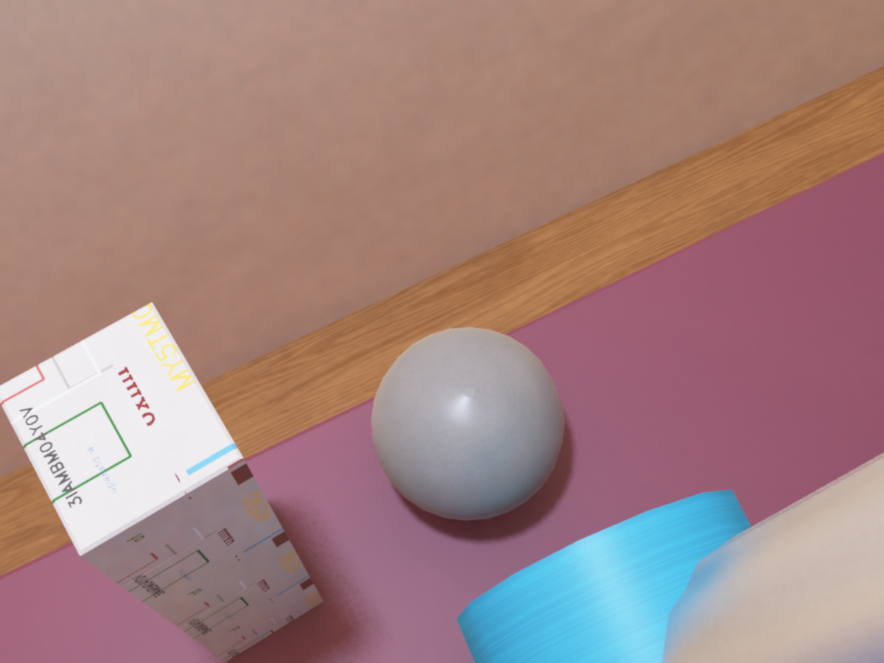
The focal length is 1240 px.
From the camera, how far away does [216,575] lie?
0.333 m

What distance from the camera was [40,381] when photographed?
10.82 inches

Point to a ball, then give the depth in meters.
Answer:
(468, 423), 0.397 meters

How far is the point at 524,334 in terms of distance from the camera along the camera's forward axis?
1.568 feet

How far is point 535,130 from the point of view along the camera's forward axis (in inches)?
43.27

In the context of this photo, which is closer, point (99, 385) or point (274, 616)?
point (99, 385)

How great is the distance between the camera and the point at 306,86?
87.0 cm

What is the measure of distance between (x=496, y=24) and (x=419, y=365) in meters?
0.563

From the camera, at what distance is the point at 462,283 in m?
1.271

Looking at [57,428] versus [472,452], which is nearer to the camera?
[57,428]

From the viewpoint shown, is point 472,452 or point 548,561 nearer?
point 548,561

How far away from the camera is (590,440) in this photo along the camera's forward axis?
1.517ft

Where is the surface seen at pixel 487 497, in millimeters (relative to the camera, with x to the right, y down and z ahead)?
(15, 54, 406)

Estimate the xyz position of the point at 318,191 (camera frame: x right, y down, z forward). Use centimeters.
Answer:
(-10.0, -11.4, 100.7)

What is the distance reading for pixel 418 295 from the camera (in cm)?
126.7

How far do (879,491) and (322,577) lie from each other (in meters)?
0.232

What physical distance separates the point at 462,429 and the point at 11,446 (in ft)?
2.814

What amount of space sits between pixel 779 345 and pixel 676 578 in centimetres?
19.5
